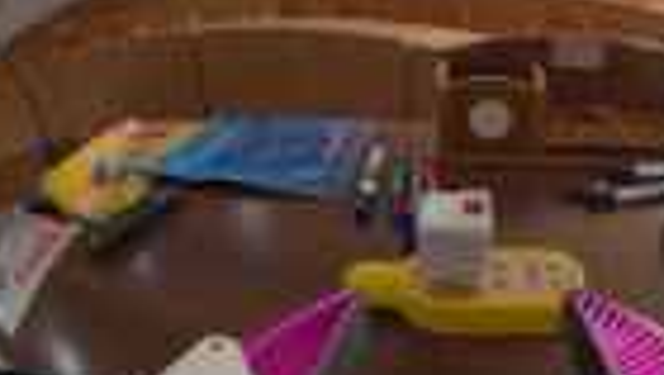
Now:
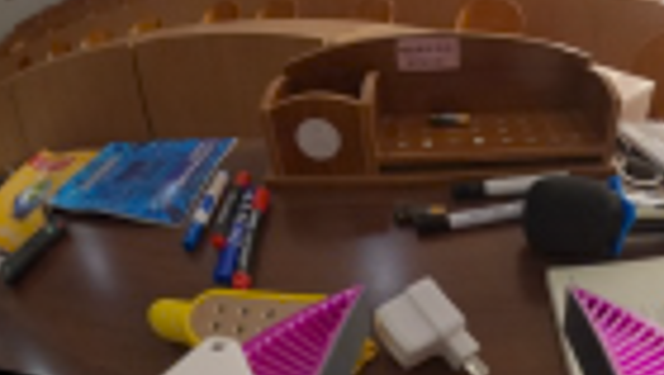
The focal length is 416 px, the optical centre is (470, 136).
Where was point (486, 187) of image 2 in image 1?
[635, 171]
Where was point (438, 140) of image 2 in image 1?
[590, 128]
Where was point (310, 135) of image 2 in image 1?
[483, 116]
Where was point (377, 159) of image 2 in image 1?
[541, 142]
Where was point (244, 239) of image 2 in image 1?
hidden
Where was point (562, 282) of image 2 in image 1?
out of view
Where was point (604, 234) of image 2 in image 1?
out of view
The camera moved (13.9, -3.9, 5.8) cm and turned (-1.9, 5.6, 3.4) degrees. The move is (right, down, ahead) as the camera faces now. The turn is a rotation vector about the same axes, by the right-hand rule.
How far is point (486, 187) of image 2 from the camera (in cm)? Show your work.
Match in image 1: (635, 171)
Lens distortion: too large to triangulate
Estimated depth ≈ 43.8 cm
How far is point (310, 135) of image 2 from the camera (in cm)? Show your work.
Match in image 1: (483, 116)
Lens distortion: too large to triangulate
Estimated depth ≈ 42.9 cm
